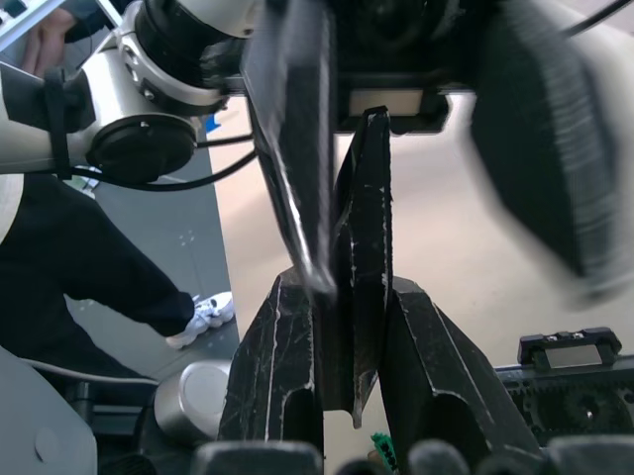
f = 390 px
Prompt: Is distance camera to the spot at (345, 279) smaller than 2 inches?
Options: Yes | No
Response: No

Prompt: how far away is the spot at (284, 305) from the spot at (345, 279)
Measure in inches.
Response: 0.5 inches

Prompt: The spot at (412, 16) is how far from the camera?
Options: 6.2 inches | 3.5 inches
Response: 3.5 inches

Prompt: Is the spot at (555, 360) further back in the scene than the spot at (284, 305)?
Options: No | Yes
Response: Yes

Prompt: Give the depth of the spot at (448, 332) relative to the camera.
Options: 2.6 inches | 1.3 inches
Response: 2.6 inches

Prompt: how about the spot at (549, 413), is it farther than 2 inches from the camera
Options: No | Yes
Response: Yes

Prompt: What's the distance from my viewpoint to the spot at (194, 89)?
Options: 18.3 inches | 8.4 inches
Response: 8.4 inches

